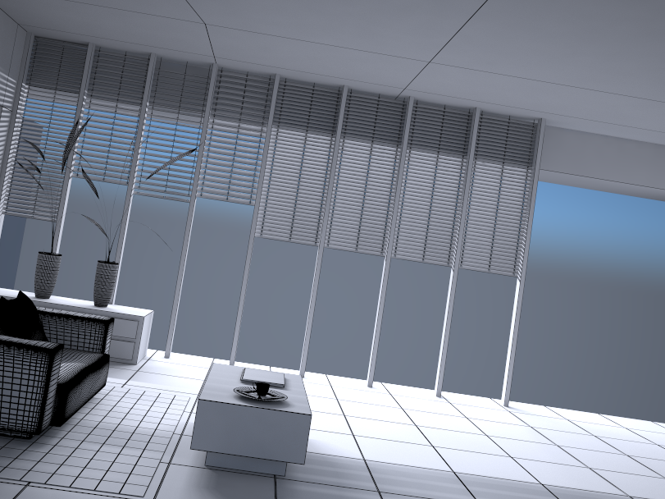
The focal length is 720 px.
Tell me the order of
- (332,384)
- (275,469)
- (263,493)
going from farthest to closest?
(332,384) → (275,469) → (263,493)

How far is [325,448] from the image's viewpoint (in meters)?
5.00

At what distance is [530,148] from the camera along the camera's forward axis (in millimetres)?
7820

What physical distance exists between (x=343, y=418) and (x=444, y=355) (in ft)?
6.55

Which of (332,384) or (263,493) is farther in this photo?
(332,384)

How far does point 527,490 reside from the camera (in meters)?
4.80

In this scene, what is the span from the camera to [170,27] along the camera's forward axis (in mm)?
6253

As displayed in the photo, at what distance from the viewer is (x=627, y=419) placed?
808cm

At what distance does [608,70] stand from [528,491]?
3221 millimetres

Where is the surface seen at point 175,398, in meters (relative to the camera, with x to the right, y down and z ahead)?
(-1.23, 1.15, 5.71)

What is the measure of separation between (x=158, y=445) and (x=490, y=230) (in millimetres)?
4526

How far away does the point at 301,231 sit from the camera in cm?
758

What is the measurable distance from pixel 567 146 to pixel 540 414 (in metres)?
2.90

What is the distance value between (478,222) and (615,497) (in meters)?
3.44

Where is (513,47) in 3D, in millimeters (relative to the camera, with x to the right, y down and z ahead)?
(1378, -1537, 5430)

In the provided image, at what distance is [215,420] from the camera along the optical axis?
4137 mm

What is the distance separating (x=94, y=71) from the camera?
7570 millimetres

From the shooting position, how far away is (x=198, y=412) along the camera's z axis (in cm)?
413

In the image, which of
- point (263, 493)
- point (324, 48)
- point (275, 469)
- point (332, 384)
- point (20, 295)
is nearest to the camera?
point (263, 493)

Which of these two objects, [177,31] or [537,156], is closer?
[177,31]

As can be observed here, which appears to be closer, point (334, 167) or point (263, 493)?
point (263, 493)

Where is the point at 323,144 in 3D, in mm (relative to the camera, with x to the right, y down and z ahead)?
(-96, -1123, 7632)

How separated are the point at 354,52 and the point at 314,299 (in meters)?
2.59
